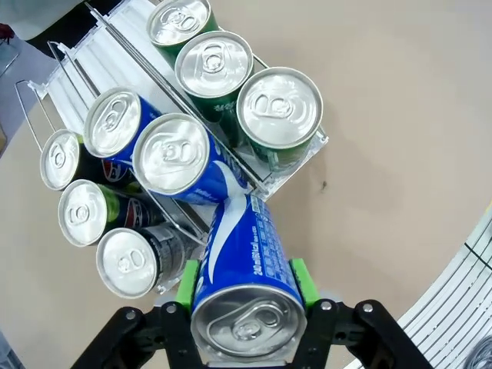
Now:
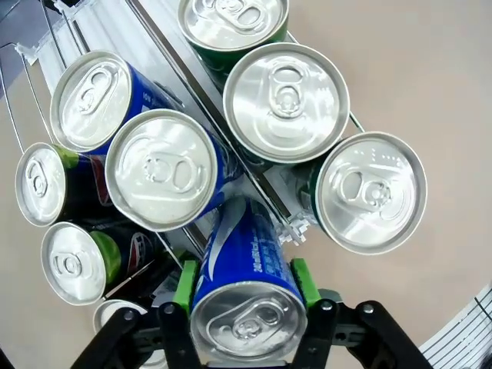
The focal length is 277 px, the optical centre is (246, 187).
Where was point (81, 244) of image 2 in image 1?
[90, 194]
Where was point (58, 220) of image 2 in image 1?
[72, 180]
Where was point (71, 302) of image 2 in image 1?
[79, 245]
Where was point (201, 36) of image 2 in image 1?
[161, 40]
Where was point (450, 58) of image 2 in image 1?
[385, 32]
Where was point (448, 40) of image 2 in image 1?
[382, 18]
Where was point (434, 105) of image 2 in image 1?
[376, 73]
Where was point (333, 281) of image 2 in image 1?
[312, 237]
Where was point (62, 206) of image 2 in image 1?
[75, 171]
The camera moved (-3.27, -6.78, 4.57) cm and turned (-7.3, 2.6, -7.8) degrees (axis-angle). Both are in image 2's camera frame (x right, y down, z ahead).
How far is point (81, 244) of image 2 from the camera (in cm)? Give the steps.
Same point in image 1: (90, 194)
Lens distortion: too large to triangulate
Estimated depth ≈ 13.5 cm
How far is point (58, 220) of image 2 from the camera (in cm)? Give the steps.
Same point in image 1: (72, 180)
Lens distortion: too large to triangulate
Estimated depth ≈ 13.6 cm
